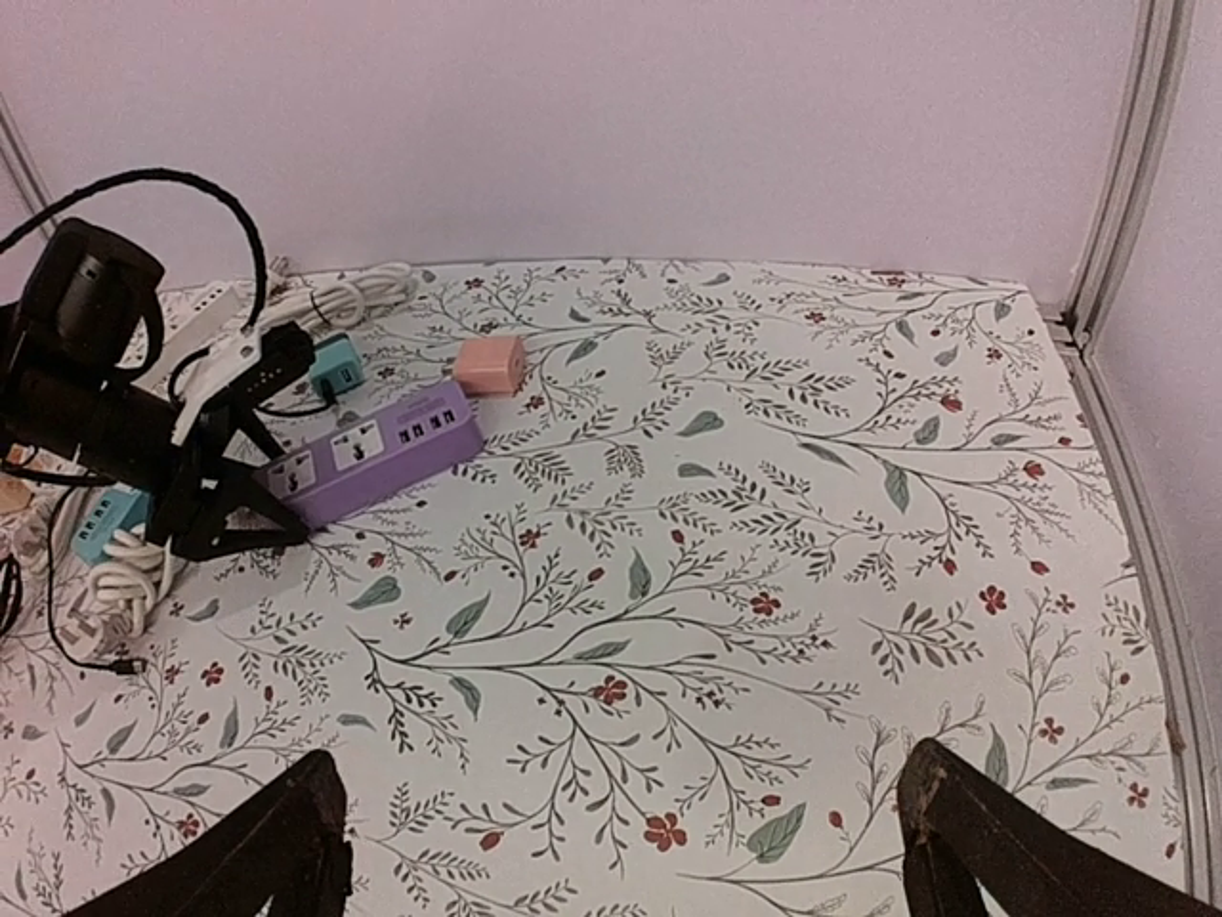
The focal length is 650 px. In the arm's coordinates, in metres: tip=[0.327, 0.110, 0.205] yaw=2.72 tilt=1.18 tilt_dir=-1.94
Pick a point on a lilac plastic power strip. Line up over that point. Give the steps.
Lilac plastic power strip: at (422, 434)
Where the gripper would land: (678, 885)
Error right in the picture ≈ -0.141 m
Error up in the picture ≈ 0.258 m
Picture right, in the arm's axes = (cos(yaw), sin(yaw)) = (cos(2.72), sin(2.72)) = (-0.912, 0.409)
Picture up, in the arm's axes = (-sin(yaw), cos(yaw)) = (-0.409, -0.912)
Move = error right * picture right + error up * picture up = -0.141 * (-0.912, 0.409) + 0.258 * (-0.409, -0.912) = (0.023, -0.293) m
New position = tip + move = (0.327, 0.110) + (0.023, -0.293) = (0.350, -0.183) m
Distance to move = sqrt(0.023^2 + (-0.293)^2) = 0.294 m
Lined up before moving (within 0.02 m)? 0.294 >= 0.02, so no
